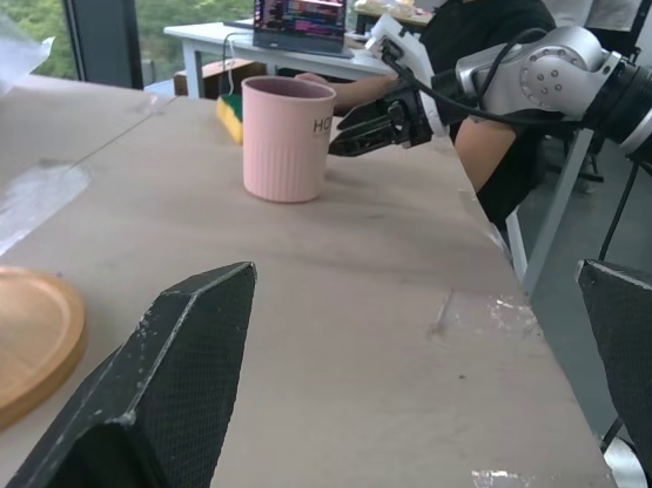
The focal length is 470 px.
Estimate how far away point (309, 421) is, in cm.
21.5
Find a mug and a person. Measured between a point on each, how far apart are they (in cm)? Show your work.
Mug: at (288, 136), depth ≈ 36.4 cm
Person: at (482, 36), depth ≈ 87.1 cm
Offset across the image ≈ 40.8 cm
Depth offset = 87.1 − 36.4 = 50.7 cm
Total distance = √(offset across the image² + depth offset²) = √(40.8² + 50.7²) = 65.1 cm
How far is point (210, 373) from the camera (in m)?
0.076
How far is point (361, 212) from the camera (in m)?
0.405
